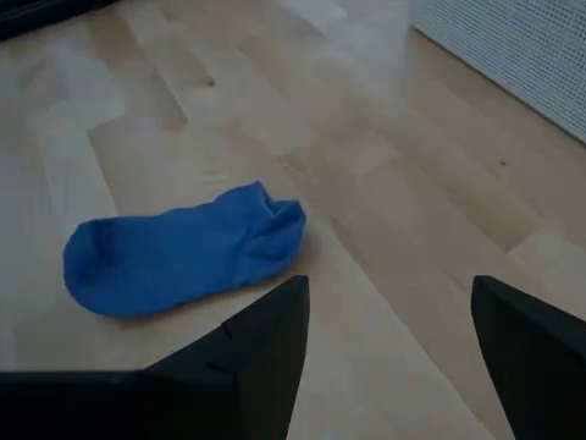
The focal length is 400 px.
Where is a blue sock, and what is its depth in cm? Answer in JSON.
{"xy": [147, 263], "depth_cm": 27.9}
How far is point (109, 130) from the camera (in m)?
0.373
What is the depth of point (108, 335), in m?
0.259
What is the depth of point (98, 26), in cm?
48.3
